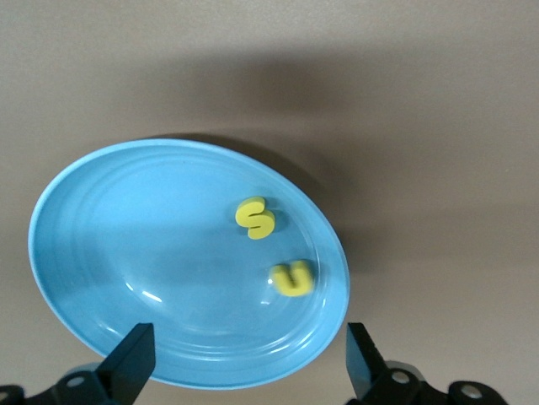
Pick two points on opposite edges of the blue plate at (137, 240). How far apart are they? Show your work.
Actual size ≈ 19.2 cm
Edge pixels: (41, 195), (336, 329)
Apparent size = √((336 - 41)² + (329 - 195)²) = 324 px
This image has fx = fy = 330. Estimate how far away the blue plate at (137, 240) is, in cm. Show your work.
Distance from the camera = focal length × actual size / apparent size = 330 × 19.2 / 324 = 19.6 cm
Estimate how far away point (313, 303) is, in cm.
21.9
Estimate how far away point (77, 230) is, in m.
0.20
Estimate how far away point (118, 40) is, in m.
0.16
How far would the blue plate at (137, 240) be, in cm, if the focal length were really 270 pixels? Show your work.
Distance from the camera = focal length × actual size / apparent size = 270 × 19.2 / 324 = 16.0 cm
